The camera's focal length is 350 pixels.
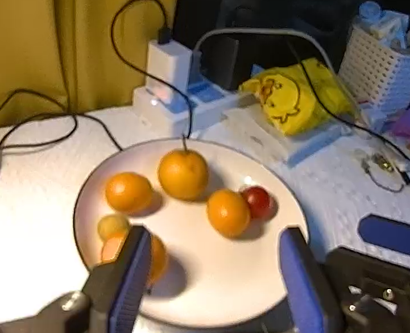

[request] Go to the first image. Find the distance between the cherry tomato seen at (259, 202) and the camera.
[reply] Roughly 28.2 centimetres.
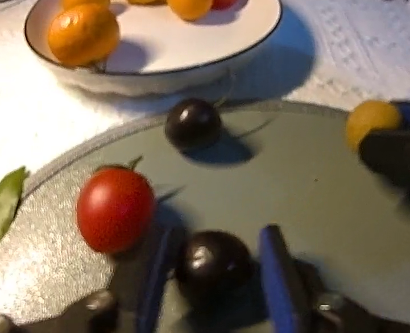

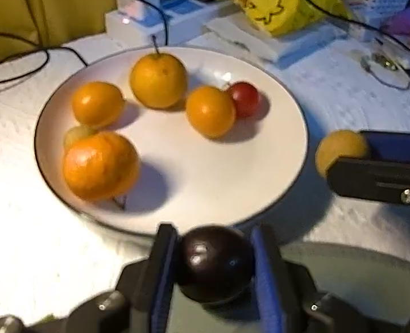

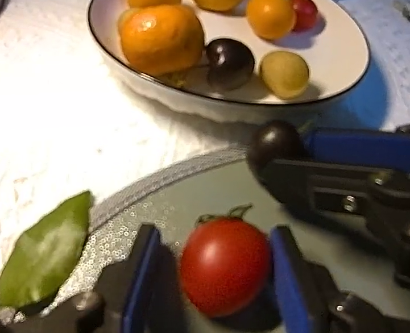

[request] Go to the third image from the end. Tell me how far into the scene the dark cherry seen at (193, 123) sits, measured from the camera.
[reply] Roughly 15.2 centimetres.
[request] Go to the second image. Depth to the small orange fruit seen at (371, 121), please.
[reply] Roughly 12.9 centimetres.
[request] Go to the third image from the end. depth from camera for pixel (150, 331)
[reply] Roughly 7.6 centimetres.
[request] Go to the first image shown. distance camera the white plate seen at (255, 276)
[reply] Roughly 25.0 centimetres.
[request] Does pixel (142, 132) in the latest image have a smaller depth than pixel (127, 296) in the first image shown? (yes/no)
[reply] No.
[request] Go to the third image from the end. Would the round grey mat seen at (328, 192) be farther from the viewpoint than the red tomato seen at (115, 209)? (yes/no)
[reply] Yes.
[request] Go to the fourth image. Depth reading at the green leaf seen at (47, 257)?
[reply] Roughly 12.1 centimetres.
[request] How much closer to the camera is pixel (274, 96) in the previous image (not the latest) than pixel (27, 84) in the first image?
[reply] 7.1 centimetres.
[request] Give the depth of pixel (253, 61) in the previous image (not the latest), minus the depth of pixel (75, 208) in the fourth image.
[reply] 18.7 centimetres.
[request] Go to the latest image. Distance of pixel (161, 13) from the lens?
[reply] Roughly 15.5 centimetres.
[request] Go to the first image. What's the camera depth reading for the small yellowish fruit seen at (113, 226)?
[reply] Roughly 23.6 centimetres.
